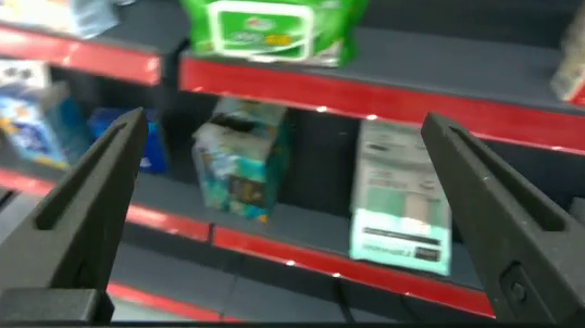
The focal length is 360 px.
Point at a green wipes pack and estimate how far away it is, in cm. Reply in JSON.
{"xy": [274, 14], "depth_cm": 38.8}
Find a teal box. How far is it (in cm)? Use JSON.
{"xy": [41, 123], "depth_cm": 80.4}
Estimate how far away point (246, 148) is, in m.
0.633
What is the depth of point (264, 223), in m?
0.749
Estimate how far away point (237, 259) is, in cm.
110.6
